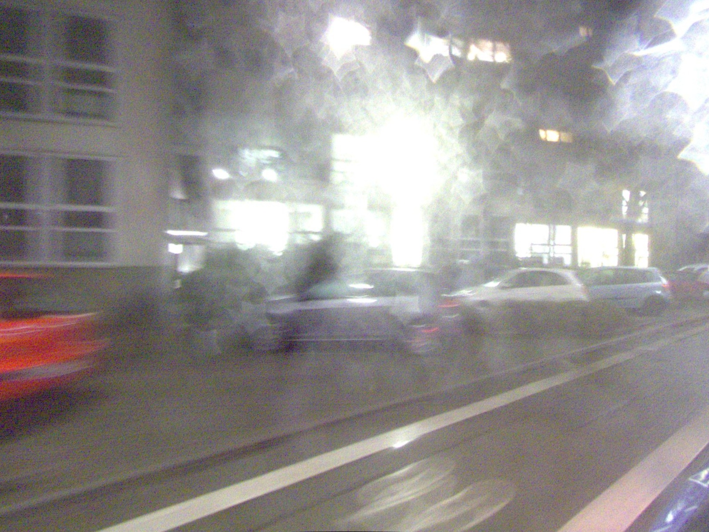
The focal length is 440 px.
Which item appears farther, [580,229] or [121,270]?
[580,229]

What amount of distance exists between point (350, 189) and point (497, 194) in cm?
846

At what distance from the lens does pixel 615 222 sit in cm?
3301

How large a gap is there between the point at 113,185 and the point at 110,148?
95 cm

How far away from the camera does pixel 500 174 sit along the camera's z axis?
25.0 meters

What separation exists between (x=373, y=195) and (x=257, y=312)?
15678mm

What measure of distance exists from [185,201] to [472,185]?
49.5 ft

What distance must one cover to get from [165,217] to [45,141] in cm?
659

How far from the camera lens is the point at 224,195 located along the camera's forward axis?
63.2 feet

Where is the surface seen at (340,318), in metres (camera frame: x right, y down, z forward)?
(-0.23, 0.87, 7.56)

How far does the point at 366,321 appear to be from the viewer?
7.51 metres

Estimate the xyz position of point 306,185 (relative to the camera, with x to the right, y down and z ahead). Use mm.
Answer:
(-2180, -3547, 20110)

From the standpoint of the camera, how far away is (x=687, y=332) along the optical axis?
34.0 ft

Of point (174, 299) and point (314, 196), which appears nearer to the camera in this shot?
point (174, 299)

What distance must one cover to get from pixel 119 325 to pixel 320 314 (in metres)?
5.66

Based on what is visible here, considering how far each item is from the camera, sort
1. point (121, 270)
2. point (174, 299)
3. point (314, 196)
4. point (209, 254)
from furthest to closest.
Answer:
point (314, 196), point (209, 254), point (121, 270), point (174, 299)

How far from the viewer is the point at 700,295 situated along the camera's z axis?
18.6m

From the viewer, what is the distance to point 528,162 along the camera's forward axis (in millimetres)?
29363

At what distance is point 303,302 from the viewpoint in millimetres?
7761

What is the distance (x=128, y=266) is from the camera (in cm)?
1225

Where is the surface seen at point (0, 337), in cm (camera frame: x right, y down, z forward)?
(-295, 57, 364)

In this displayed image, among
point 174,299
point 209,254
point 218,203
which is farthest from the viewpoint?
point 218,203
